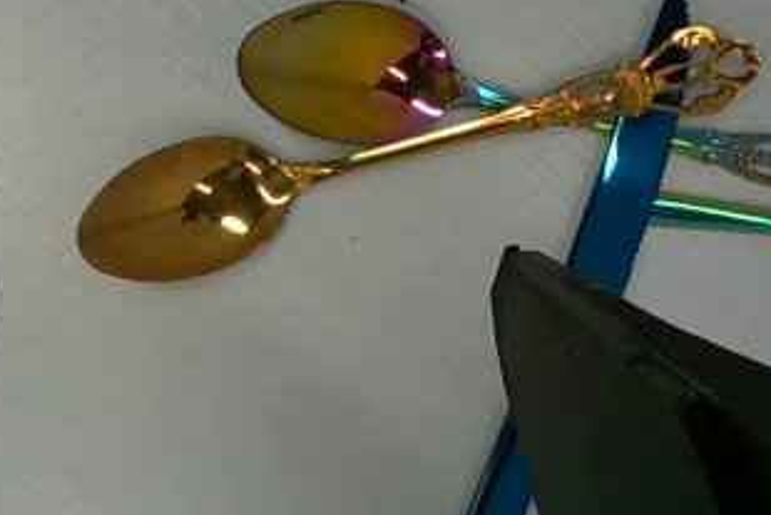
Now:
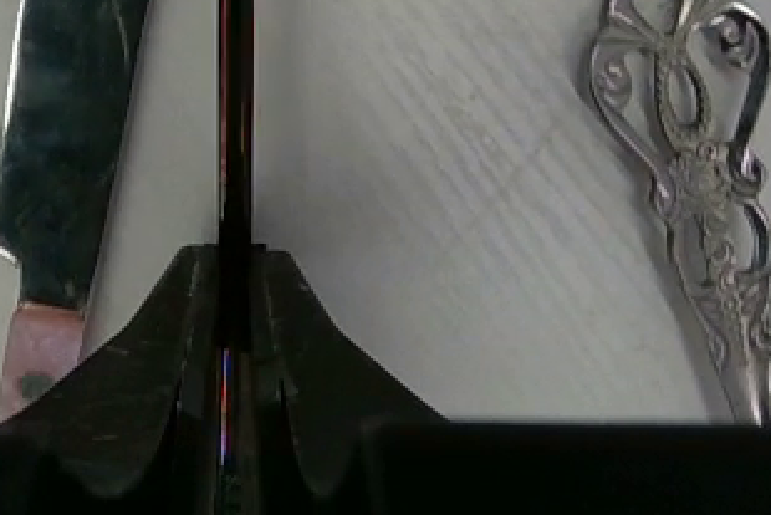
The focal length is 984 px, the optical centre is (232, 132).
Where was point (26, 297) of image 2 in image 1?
out of view
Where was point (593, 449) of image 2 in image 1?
on the gripper
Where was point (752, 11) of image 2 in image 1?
out of view
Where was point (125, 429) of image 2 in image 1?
on the gripper
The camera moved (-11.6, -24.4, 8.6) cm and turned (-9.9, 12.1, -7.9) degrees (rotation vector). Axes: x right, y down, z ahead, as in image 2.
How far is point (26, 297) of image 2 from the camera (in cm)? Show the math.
Same point in image 1: out of view, so can't triangulate
Depth by eye ~ 15.4 cm
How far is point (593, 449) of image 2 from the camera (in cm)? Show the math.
Same point in image 1: it moves with the camera, so can't triangulate
Depth by eye ~ 3.4 cm
